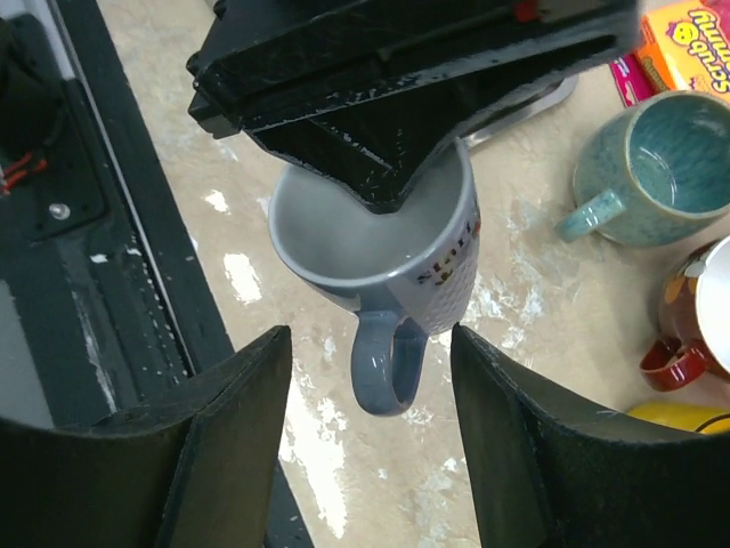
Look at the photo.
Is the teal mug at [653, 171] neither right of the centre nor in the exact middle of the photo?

no

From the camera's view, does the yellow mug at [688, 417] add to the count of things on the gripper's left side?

no

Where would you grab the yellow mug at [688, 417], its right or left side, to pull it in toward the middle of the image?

left

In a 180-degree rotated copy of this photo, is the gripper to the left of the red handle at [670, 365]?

no

